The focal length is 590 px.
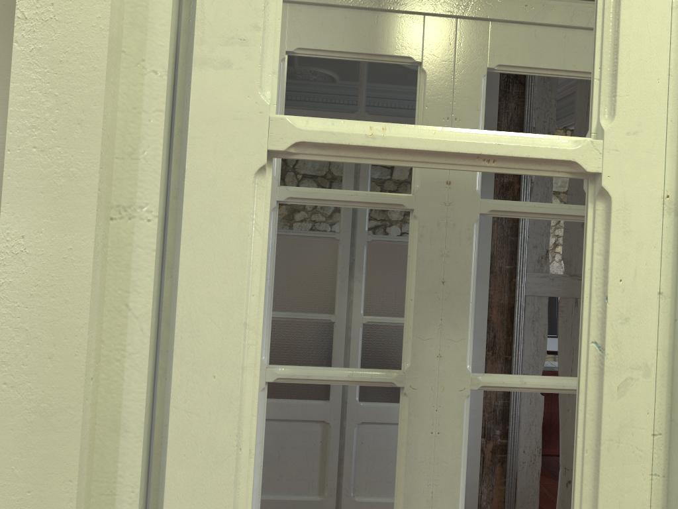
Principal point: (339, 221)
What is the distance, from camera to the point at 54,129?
51 cm

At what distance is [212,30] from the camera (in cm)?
57

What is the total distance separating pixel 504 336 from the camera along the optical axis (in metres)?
3.02

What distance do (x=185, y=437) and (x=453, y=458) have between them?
1054 mm

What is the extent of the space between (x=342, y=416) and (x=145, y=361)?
255 centimetres

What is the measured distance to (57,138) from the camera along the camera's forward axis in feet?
1.69

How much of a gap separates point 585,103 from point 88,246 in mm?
3060

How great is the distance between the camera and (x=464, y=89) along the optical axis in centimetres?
146

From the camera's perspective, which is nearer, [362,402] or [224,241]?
[224,241]

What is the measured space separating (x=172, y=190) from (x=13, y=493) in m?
0.30

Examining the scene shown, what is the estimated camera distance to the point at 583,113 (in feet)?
10.1

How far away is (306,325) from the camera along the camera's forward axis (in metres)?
2.94

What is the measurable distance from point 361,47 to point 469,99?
0.30 metres

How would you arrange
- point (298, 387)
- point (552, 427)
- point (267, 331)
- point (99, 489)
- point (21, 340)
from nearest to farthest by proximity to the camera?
point (21, 340) < point (99, 489) < point (267, 331) < point (298, 387) < point (552, 427)

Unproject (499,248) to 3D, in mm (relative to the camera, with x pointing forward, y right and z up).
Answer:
(3028, 829, -137)

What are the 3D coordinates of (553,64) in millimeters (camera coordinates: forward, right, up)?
(1485, 544, 398)

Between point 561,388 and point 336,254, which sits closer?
point 561,388

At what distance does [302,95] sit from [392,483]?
2007 millimetres

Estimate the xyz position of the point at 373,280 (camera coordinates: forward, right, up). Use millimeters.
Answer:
(2968, 173, -295)

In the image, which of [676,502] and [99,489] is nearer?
[99,489]

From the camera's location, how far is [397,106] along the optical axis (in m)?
3.00

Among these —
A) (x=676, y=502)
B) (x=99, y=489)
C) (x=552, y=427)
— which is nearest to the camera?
(x=99, y=489)

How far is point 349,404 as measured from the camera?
2.93 meters
